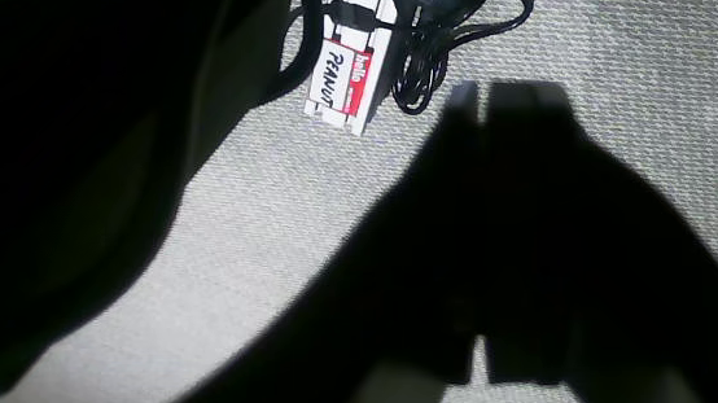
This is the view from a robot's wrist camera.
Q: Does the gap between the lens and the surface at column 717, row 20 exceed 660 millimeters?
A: No
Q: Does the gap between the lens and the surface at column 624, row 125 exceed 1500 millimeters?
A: No
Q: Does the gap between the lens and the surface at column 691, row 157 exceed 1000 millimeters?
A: No
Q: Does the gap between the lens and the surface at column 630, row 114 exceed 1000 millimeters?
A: No
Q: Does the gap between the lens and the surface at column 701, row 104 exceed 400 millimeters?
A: Yes
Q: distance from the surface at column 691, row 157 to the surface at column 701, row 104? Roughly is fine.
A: I get 2 inches.
